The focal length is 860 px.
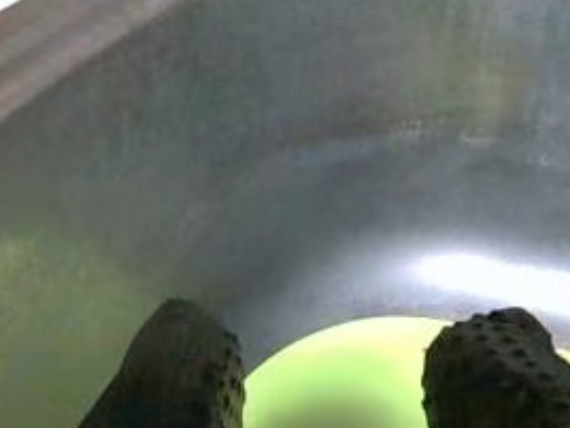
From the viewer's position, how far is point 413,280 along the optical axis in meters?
0.367

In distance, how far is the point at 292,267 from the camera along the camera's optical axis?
0.351 m

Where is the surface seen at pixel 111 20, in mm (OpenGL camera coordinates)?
(-53, 59, -265)

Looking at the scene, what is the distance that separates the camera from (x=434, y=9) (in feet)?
1.114

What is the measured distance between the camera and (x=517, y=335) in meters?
0.092

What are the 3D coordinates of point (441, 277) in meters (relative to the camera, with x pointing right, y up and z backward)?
(0.068, -0.028, -0.368)

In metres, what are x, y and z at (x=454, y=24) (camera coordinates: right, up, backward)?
(0.067, 0.075, -0.342)

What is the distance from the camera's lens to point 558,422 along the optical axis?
0.072 m

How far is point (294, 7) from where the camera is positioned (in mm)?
322

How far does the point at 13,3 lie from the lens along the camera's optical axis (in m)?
0.278

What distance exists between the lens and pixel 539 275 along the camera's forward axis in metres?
0.366

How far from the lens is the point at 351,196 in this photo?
0.362 m
